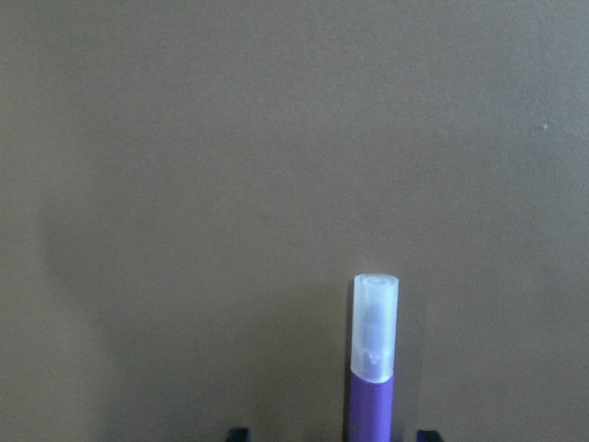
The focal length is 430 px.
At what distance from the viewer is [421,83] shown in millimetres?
147

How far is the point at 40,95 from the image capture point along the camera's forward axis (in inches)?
5.87

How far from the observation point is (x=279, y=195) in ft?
0.506

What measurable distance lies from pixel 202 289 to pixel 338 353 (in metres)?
0.057

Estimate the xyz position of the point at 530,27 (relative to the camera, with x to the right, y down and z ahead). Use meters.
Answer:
(0.080, -0.065, 0.144)

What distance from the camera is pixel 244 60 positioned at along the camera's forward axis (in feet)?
0.480

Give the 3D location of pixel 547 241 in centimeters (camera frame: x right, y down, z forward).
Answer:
(9.2, 0.8, 15.6)

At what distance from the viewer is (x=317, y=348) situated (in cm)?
16.3

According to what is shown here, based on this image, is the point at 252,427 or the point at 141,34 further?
the point at 252,427

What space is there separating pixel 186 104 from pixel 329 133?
51 millimetres

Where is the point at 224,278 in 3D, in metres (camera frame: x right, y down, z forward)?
(-0.027, 0.022, 0.159)

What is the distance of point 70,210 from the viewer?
0.512 feet

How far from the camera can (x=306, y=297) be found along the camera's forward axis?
160mm

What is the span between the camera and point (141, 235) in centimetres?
15.7

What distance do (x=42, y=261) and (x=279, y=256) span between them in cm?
8.9

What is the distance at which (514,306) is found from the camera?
16.0 centimetres

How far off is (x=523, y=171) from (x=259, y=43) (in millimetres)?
103

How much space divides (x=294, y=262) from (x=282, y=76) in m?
0.066

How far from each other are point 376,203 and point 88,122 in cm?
10.7
